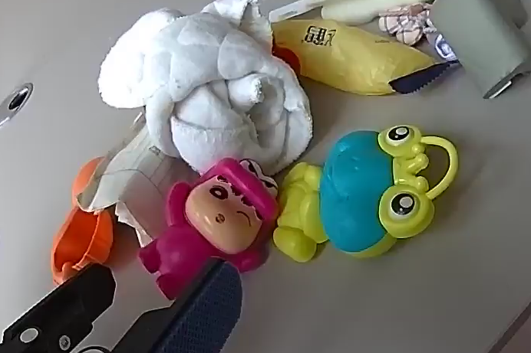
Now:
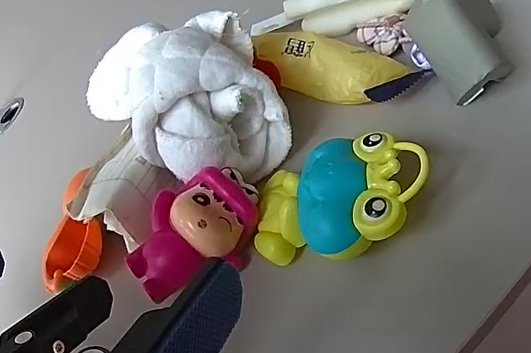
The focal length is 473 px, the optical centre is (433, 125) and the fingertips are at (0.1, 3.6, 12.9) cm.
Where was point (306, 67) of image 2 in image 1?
[327, 56]
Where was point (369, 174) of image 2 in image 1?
[396, 170]
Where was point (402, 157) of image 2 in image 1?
[430, 152]
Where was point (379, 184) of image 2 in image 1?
[406, 179]
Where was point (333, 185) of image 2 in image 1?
[359, 180]
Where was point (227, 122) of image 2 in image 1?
[246, 112]
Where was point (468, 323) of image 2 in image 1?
[497, 326]
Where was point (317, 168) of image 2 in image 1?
[341, 162]
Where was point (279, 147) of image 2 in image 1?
[299, 138]
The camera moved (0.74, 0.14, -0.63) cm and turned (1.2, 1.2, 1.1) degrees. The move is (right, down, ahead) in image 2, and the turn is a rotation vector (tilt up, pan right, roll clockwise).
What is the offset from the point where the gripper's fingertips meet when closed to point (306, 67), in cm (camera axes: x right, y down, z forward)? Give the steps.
Match in image 1: (327, 56)
Lens distortion: too large to triangulate
Depth by eye ≈ 25.4 cm
Right of the camera ≈ -7.0 cm
Down from the camera ≈ -3.3 cm
Offset = (right, down, depth) - fingertips = (-7.0, -3.3, 25.4) - (0.1, 3.6, 12.9) = (-7.1, -6.9, 12.5) cm
Between the fingers? no
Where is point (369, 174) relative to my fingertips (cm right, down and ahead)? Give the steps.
Match in image 1: (396, 170)
Lens distortion: small
Without the rotation = (396, 170) rotated by (-1.2, -1.2, -1.1) degrees = (387, 181)
Disparity in x = 387 - 369 = 18 px
Pixels from centre = 387 - 433 = -46 px
Depth = (focal length × move right - pixels from centre × move ahead) / disparity = (473 × 0.74 - (-46) × (-0.63)) / 18 = (350.02 - 28.98) / 18 = 321.04 / 18 = 17.8 cm
Right of the camera = (x - centre x) × depth / focal length = (369 - 433) × 17.8 / 473 = -2.4 cm
Down from the camera = (y - centre y) × depth / focal length = (174 - 125) × 17.8 / 473 = 1.8 cm
Offset = (right, down, depth) - fingertips = (-2.4, 1.8, 17.8) - (0.1, 3.6, 12.9) = (-2.5, -1.8, 4.9) cm
Between the fingers? no
